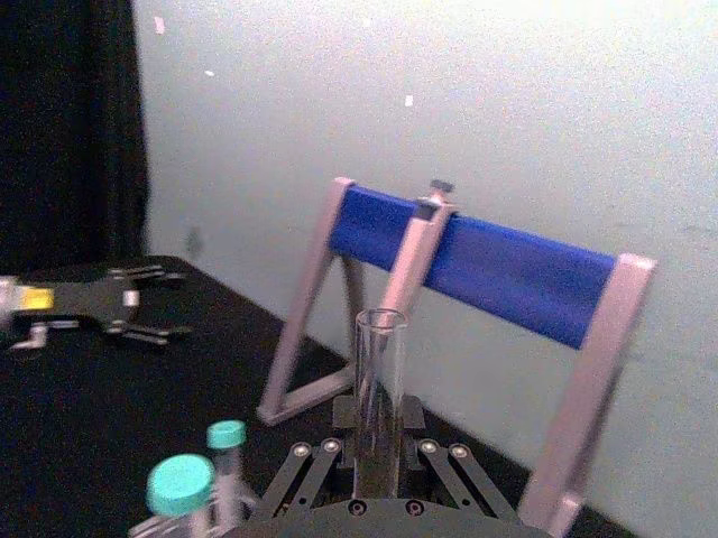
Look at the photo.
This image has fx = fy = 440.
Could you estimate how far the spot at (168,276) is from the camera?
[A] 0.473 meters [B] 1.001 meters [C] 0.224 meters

A

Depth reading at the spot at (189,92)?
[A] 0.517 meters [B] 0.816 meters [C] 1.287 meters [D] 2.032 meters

B

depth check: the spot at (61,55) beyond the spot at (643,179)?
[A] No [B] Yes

B

